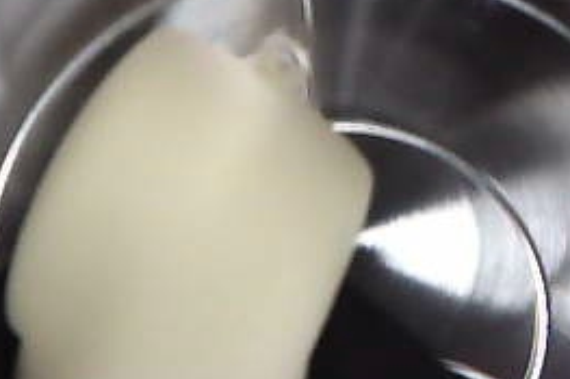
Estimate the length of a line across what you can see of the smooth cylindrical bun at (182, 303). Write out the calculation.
True size ≈ 3.1 cm
Endpoints: (16, 248), (313, 348)
Apparent size = √((313 - 16)² + (348 - 248)²) = 313 px
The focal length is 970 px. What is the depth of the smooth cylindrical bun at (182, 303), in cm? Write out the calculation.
Depth = focal length × true size / apparent size = 970 × 3.1 / 313 = 9.6 cm
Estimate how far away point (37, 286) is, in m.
0.096
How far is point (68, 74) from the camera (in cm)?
13.9
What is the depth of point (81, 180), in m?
0.097
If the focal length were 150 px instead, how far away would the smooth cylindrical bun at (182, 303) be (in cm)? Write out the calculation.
Depth = focal length × true size / apparent size = 150 × 3.1 / 313 = 1.5 cm
